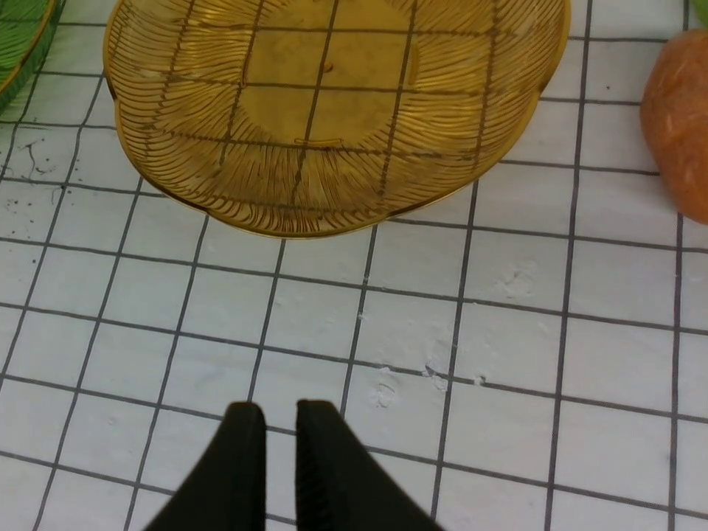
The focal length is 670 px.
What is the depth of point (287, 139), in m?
0.392
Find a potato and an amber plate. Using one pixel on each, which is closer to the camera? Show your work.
Potato: pixel (679, 89), depth ~ 29.7 cm
Amber plate: pixel (318, 113), depth ~ 39.3 cm
Compare the depths: 29.7 < 39.3
Answer: potato
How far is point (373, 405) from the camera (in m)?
0.330
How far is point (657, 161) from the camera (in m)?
0.315
